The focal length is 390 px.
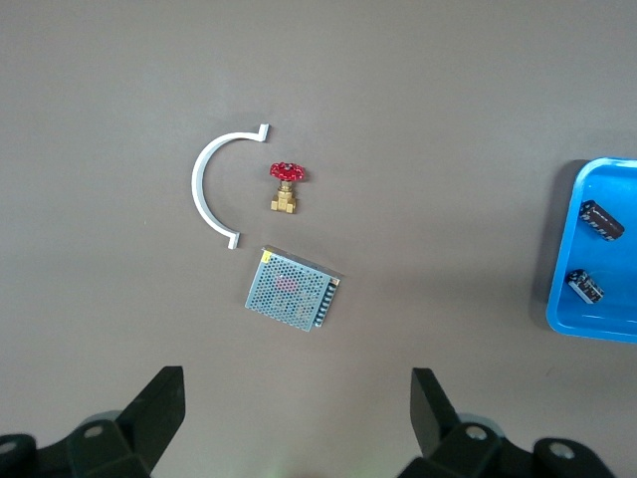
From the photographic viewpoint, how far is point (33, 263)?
2.181 ft

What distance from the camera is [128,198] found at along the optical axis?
631 mm

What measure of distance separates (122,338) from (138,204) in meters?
0.240

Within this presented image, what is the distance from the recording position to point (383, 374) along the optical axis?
0.647 m

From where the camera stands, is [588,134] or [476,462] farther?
[588,134]

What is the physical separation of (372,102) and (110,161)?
0.428m

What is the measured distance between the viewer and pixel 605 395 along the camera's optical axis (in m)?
0.621

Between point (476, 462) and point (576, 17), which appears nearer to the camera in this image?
point (476, 462)

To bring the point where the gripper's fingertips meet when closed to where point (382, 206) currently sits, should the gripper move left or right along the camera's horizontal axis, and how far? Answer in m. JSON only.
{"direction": "right", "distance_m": 0.105}

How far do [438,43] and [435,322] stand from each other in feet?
1.383

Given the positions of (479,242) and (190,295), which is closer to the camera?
(479,242)

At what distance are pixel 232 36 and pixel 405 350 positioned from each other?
56.0cm

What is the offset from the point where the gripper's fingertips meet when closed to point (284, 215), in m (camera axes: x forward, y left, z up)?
(0.450, 0.049, 0.106)

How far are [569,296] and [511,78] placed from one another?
342mm

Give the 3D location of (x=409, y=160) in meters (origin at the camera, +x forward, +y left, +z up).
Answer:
(0.583, -0.133, 0.124)

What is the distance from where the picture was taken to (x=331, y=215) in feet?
1.994

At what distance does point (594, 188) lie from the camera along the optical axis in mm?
565

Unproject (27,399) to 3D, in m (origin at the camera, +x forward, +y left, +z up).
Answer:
(0.715, 0.550, -0.293)

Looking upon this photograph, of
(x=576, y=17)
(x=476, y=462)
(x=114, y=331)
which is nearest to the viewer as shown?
(x=476, y=462)

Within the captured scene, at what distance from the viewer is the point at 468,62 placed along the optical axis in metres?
0.551

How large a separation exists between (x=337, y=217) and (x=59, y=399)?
2.030ft

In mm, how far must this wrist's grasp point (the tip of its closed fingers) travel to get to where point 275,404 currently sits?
561

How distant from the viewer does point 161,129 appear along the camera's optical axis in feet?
1.989

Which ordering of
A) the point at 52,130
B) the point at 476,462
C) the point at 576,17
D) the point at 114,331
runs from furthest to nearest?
the point at 114,331 > the point at 52,130 > the point at 576,17 > the point at 476,462

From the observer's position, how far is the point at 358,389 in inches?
25.83

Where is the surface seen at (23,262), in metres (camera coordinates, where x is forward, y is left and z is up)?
(0.666, 0.520, -0.034)

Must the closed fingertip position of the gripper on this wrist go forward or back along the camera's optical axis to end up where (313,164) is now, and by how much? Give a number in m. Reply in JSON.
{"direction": "forward", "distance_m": 0.432}
